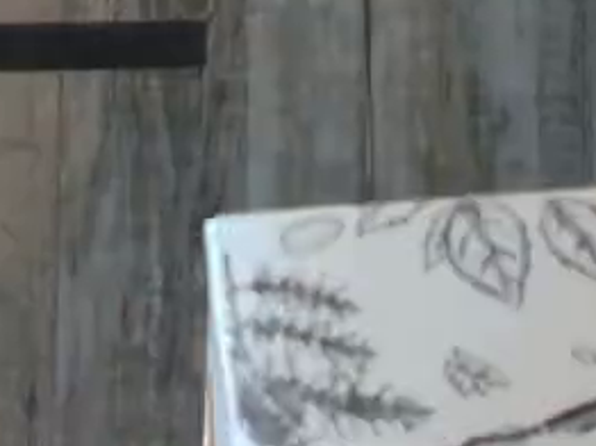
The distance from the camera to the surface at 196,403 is 51.9 cm.
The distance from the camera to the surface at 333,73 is 53.6 cm.
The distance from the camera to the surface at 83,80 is 52.7 cm.
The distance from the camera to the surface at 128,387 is 51.8 cm.
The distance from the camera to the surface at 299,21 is 53.6 cm.
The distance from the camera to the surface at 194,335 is 52.2 cm.
